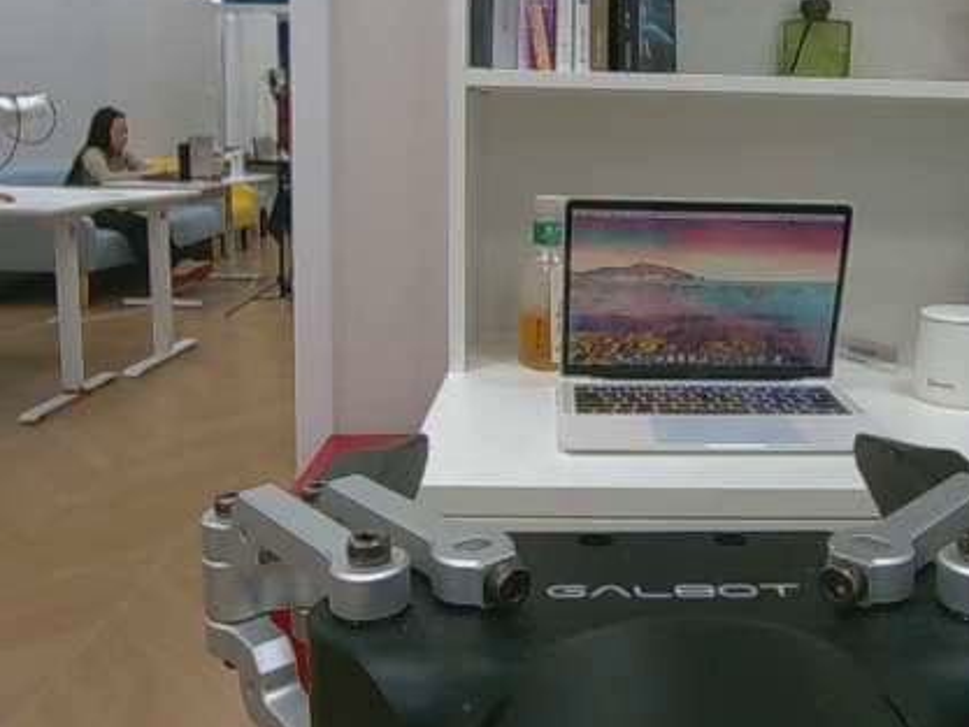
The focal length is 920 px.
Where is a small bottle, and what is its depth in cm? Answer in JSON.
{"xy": [542, 254], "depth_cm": 103.7}
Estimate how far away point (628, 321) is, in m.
0.968
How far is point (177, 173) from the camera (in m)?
5.198
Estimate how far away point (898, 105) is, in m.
1.240
